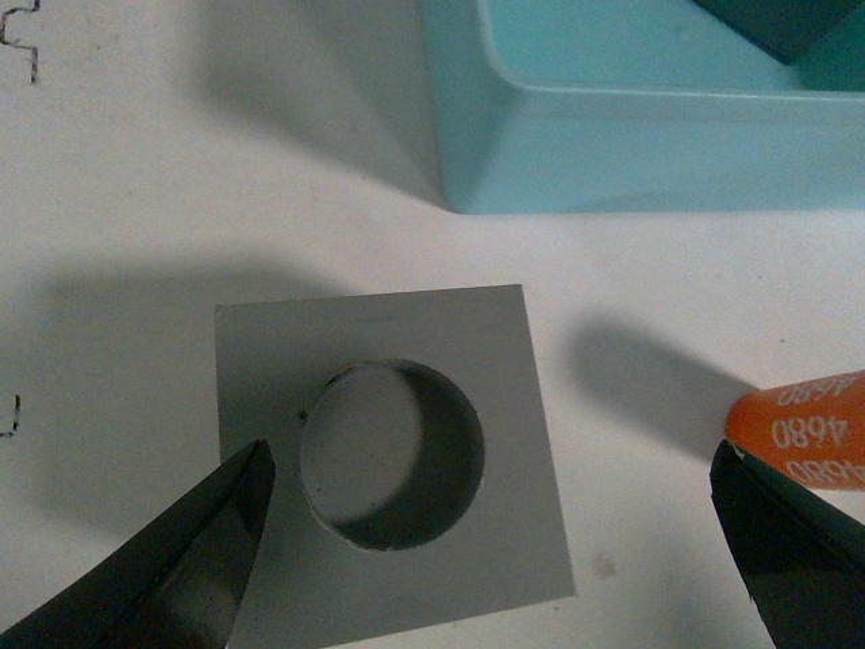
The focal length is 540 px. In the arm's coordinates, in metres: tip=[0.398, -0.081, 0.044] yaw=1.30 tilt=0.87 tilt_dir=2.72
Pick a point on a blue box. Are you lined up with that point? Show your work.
Blue box: pixel (577, 104)
Going straight down, the gripper lands at: (421, 469)
Gap right in the picture ≈ 0.038 m
Gap up in the picture ≈ 0.106 m
Picture right, in the arm's axes = (cos(yaw), sin(yaw)) = (cos(1.30), sin(1.30)) = (0.267, 0.964)
Picture up, in the arm's axes = (-sin(yaw), cos(yaw)) = (-0.964, 0.267)
Move = gap right × picture right + gap up × picture up = 0.038 × (0.267, 0.964) + 0.106 × (-0.964, 0.267) = (-0.092, 0.065) m
New position = tip + move = (0.398, -0.081) + (-0.092, 0.065) = (0.306, -0.016) m
Distance to move = √((-0.092)² + 0.065²) = 0.113 m
Lined up (within 0.02 m)? 0.113 ≥ 0.02, so no
